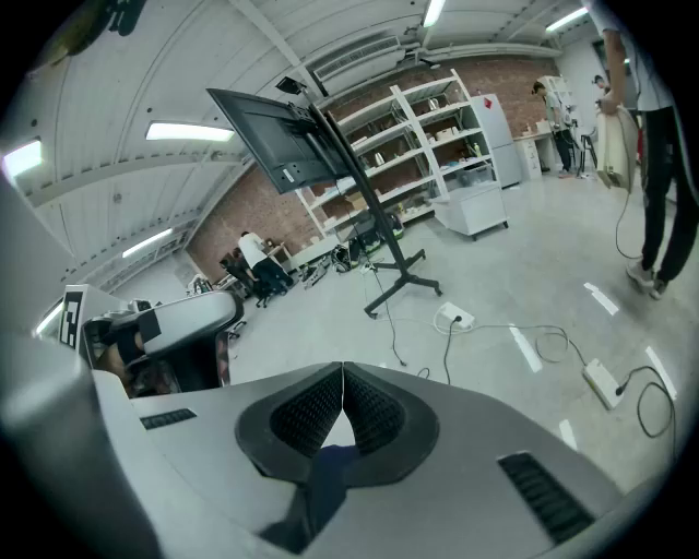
- depth of point 405,212 relative to the spot at 395,256, how much more
Answer in m. Digits only.
= 1.29
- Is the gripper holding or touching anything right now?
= No, the gripper doesn't appear to be holding anything.
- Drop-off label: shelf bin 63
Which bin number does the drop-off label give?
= Bin 63
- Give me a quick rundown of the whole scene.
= It's a fisheye view of a workshop or lab with a brick wall, a pale shiny floor and strip lights on the ceiling. White shelving full of items stands along the wall, with a screen in front of it and cables and power strips on the floor. A few people are around the room, some of them at the back.
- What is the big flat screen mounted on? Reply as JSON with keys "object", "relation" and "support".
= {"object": "flat screen", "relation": "on", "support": "black floor stand"}
